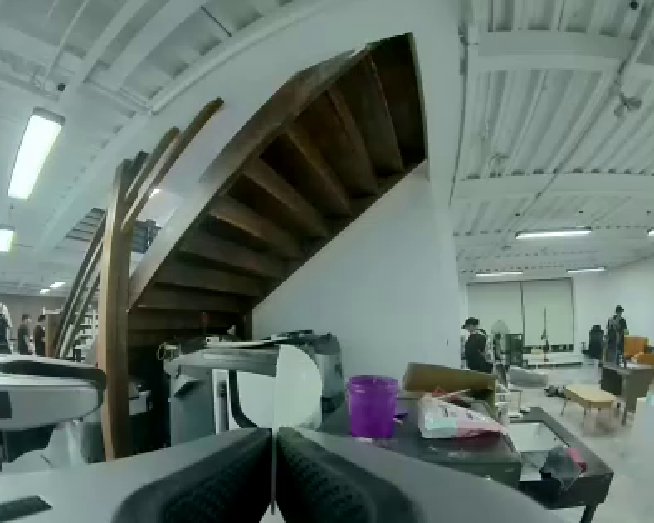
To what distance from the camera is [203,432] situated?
825mm

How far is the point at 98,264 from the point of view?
1.512 metres

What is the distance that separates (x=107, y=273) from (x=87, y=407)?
1.659m

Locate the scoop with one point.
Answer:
[283,387]

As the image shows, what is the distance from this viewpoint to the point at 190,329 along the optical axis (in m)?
2.003

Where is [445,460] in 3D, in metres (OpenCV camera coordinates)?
(0.331, 0.486, 0.513)

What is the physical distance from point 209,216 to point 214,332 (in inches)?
54.43

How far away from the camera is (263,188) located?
140.1cm

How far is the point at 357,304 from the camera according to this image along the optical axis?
2193 millimetres

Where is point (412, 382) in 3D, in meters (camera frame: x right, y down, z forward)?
(0.571, 0.747, 1.489)

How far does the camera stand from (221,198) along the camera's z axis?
1.336m

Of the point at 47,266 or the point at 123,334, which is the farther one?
the point at 47,266

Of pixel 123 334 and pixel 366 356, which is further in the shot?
pixel 366 356

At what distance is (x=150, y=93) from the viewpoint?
1.204 m

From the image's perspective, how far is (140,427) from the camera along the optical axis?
1368mm

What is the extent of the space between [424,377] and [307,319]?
44.88 inches

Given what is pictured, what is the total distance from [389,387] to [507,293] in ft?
17.854
